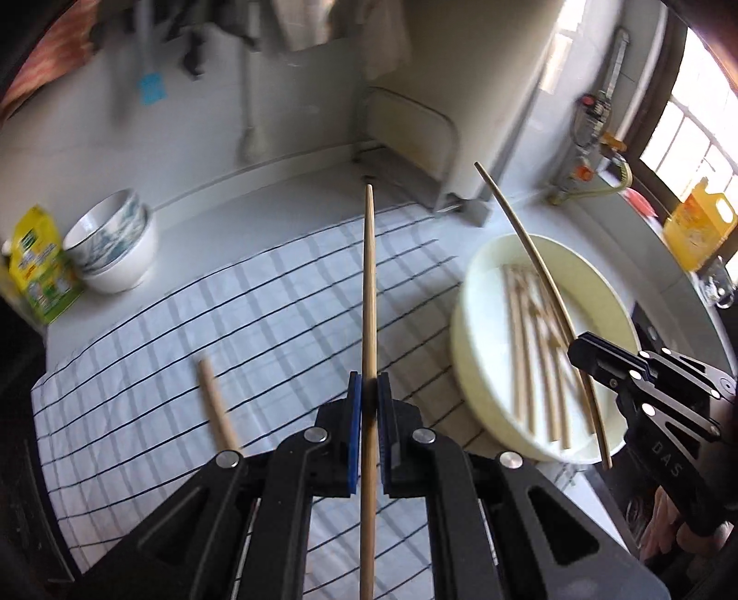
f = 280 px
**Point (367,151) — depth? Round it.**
50 cm

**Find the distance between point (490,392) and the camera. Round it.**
20 cm

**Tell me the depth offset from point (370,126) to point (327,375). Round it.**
-15 cm

